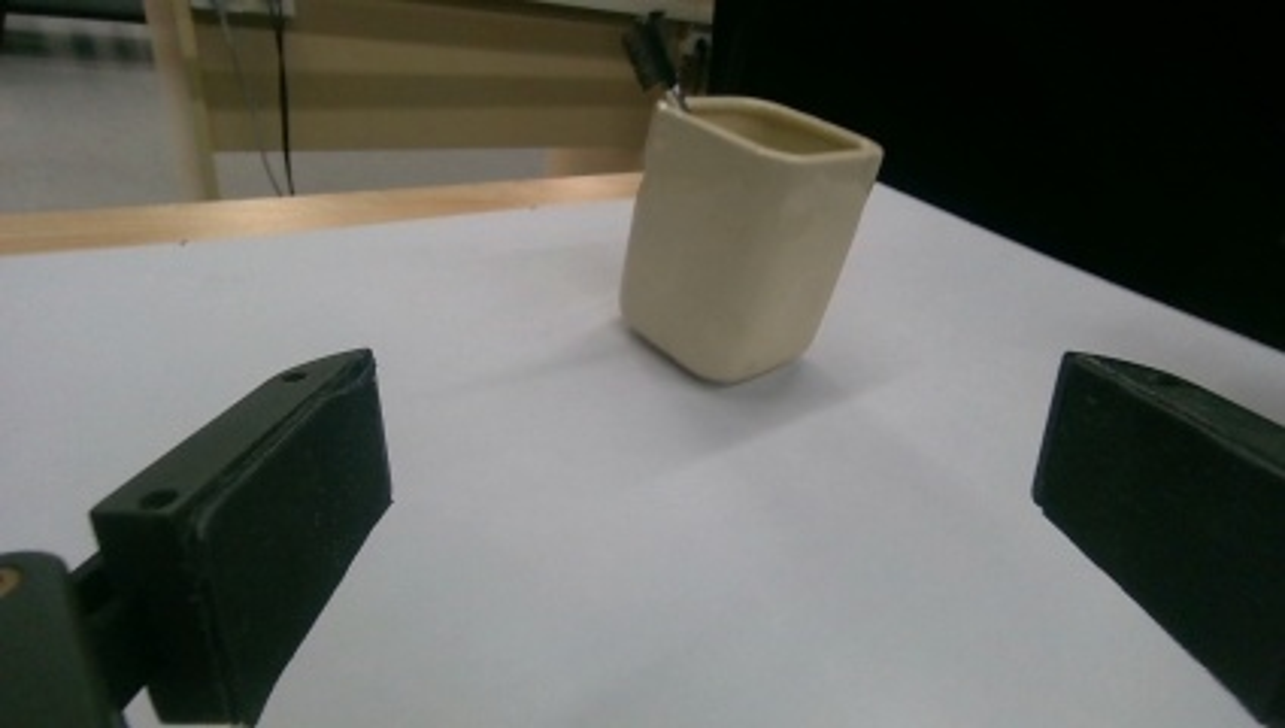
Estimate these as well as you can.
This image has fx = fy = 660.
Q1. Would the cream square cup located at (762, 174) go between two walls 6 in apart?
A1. yes

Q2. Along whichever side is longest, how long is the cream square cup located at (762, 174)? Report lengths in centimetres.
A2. 14 cm

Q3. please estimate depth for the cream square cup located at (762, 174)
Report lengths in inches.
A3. 10 in

